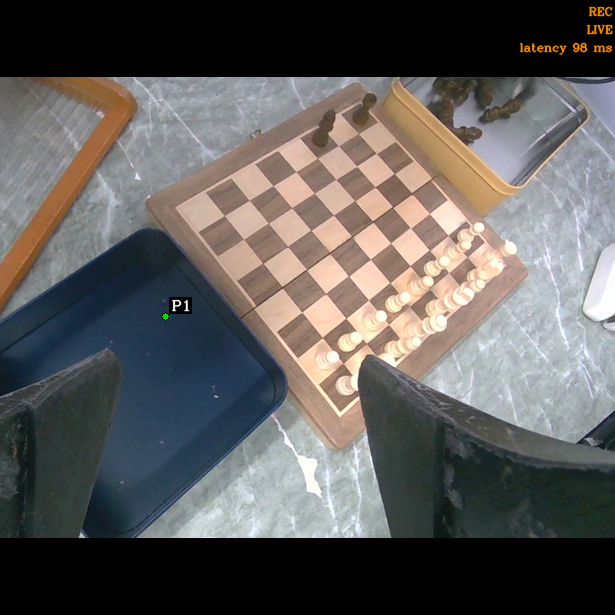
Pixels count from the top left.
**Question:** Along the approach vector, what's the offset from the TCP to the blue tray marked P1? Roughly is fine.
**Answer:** approx. 16 centimetres

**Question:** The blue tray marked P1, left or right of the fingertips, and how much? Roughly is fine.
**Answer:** left by 8 centimetres

